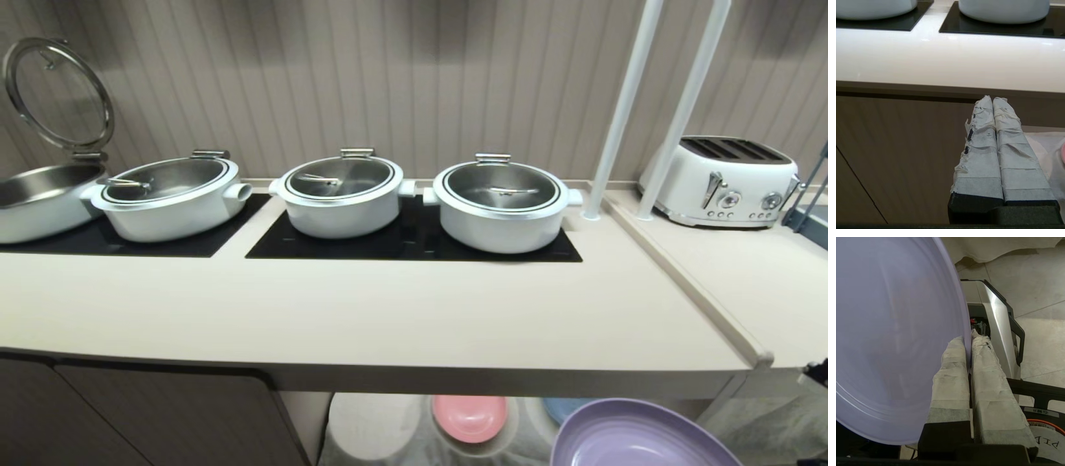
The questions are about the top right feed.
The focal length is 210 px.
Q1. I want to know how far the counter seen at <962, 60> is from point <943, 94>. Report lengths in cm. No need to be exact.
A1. ~11 cm.

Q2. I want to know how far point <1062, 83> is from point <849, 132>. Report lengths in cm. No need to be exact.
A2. ~51 cm.

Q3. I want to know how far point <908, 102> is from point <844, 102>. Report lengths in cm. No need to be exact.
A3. ~14 cm.

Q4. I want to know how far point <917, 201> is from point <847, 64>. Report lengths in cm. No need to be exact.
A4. ~52 cm.

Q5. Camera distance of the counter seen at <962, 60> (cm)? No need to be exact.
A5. ~50 cm.

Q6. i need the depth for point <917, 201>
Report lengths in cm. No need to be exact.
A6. ~77 cm.

